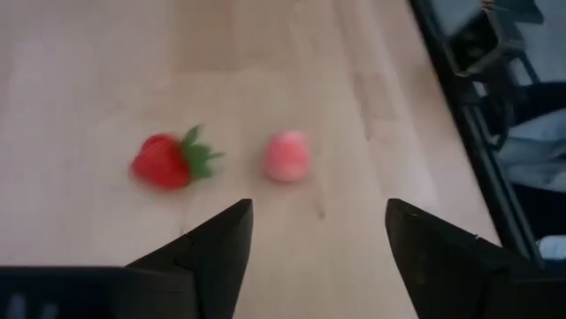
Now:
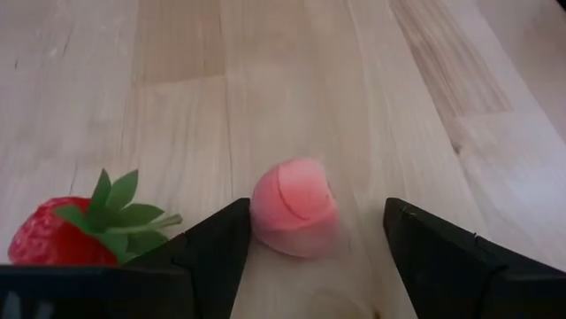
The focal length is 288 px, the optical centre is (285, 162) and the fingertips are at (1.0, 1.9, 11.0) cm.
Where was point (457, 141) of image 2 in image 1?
[369, 133]
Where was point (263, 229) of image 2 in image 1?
[268, 166]
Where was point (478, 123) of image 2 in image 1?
[381, 125]
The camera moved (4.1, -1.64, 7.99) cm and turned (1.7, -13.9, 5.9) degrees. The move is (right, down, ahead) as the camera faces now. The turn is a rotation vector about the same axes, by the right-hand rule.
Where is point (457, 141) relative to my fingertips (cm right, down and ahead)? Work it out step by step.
In image 1: (369, 133)
Lens distortion: small
Without the rotation = (369, 133) rotated by (-1.7, 13.9, -5.9) degrees = (448, 126)
Shift in y = 126 - 141 = -15 px
Pixels from centre = 126 - 162 = -36 px
Depth = (focal length * move down - pixels from centre * move ahead) / shift = (288 * (-1.64) - (-36) * 7.99) / (-15) = (-472.32 - (-287.64)) / (-15) = -184.68 / (-15) = 12.3 cm
Right of the camera = (x - centre x) * depth / focal length = (457 - 285) * 12.3 / 288 = 7.3 cm
Down from the camera = (y - centre y) * depth / focal length = (141 - 162) * 12.3 / 288 = -0.9 cm
Offset = (right, down, depth) - fingertips = (7.3, -0.9, 12.3) - (1.0, 1.9, 11.0) = (6.3, -2.8, 1.3) cm
Between the fingers? no
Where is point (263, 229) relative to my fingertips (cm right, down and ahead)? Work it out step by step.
In image 1: (268, 166)
Lens distortion: small
Without the rotation = (268, 166) rotated by (-1.7, 13.9, -5.9) degrees = (339, 173)
Shift in x = 339 - 263 = 76 px
Pixels from centre = 339 - 285 = 54 px
Depth = (focal length * move right - pixels from centre * move ahead) / shift = (288 * 4.1 - 54 * 7.99) / 76 = (1180.8 - 431.46) / 76 = 749.34 / 76 = 9.9 cm
Right of the camera = (x - centre x) * depth / focal length = (263 - 285) * 9.9 / 288 = -0.8 cm
Down from the camera = (y - centre y) * depth / focal length = (229 - 162) * 9.9 / 288 = 2.3 cm
Offset = (right, down, depth) - fingertips = (-0.8, 2.3, 9.9) - (1.0, 1.9, 11.0) = (-1.8, 0.4, -1.1) cm
Between the fingers? yes
